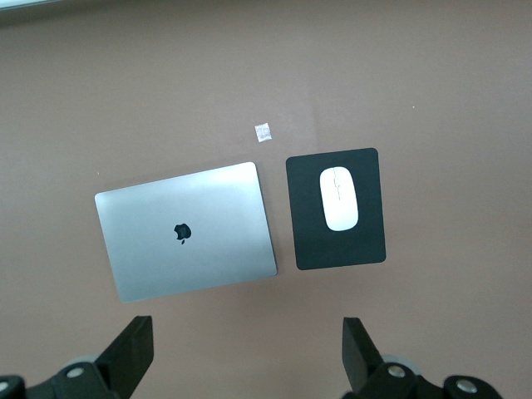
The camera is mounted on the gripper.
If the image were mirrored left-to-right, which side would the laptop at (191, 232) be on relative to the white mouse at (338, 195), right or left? Right
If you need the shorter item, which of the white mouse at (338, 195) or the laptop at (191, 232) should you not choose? The laptop
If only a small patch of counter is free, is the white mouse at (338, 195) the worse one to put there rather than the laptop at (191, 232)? No
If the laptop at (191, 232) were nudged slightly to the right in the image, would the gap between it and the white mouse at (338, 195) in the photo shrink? Yes
